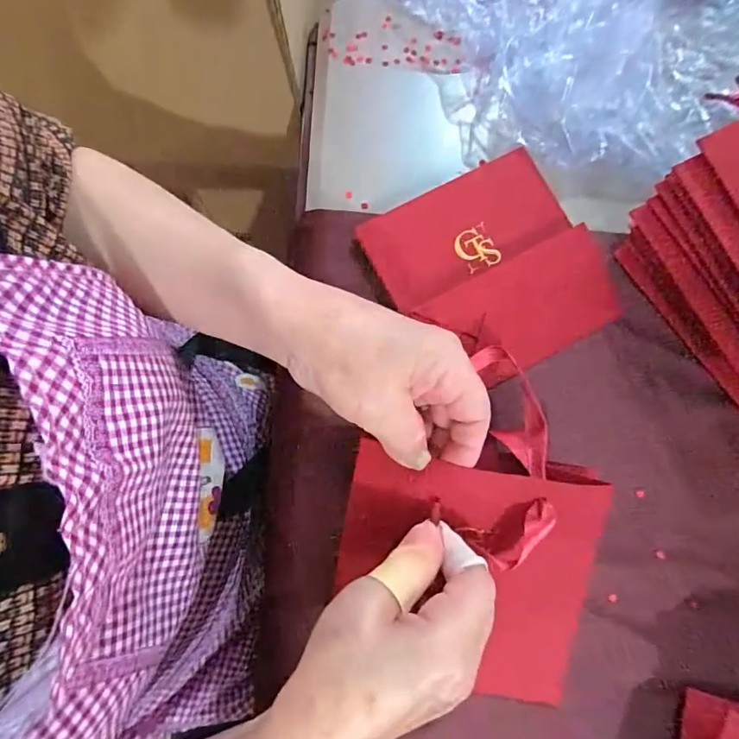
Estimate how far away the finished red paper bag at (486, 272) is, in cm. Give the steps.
Endpoints: (412, 315), (581, 224)
True size ≈ 13.1 cm
Size in pixels = √((581 − 412)² + (315 − 224)²) = 192 px
Focal length ≈ 490 px
Depth = focal length × true size ÷ size in pixels = 490 × 13.1 ÷ 192 = 33.4 cm
